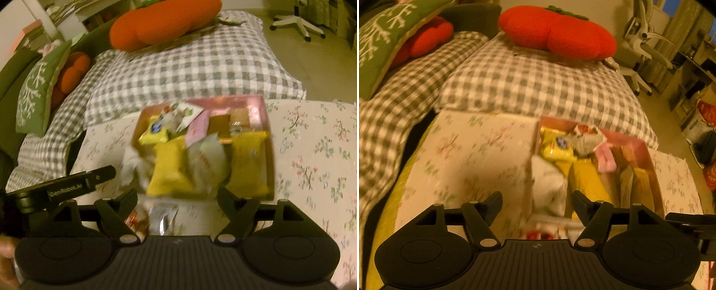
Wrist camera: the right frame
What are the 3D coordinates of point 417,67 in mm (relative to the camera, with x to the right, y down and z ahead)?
(-318, -228, 308)

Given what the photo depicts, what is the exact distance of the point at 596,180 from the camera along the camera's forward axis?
0.790 feet

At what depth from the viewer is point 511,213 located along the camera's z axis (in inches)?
9.44

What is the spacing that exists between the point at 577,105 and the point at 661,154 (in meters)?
0.31

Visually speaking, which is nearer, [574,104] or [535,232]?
[535,232]

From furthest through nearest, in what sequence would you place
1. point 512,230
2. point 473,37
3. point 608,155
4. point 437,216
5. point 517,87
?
1. point 473,37
2. point 517,87
3. point 608,155
4. point 512,230
5. point 437,216

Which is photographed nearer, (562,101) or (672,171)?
(562,101)

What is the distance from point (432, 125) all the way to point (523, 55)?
0.971 feet

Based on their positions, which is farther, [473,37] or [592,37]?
[473,37]

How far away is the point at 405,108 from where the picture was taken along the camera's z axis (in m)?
0.25

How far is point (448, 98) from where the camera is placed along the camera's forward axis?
302 mm

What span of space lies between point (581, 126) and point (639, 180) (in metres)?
0.15

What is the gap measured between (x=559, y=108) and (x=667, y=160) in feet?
1.22

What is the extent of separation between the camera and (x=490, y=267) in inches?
1.84

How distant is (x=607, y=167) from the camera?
0.903 feet

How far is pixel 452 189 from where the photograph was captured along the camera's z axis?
0.24 meters

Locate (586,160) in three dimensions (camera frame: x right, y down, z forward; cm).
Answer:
(8.9, 1.1, 29.3)

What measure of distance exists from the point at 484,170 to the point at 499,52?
334 millimetres

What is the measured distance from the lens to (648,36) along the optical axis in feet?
2.95

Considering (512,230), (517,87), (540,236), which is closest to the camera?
(540,236)

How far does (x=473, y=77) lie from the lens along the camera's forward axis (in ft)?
1.03

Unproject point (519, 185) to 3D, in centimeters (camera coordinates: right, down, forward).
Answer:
(-3.0, 5.2, 26.9)

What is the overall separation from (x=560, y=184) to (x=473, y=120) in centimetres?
22.2
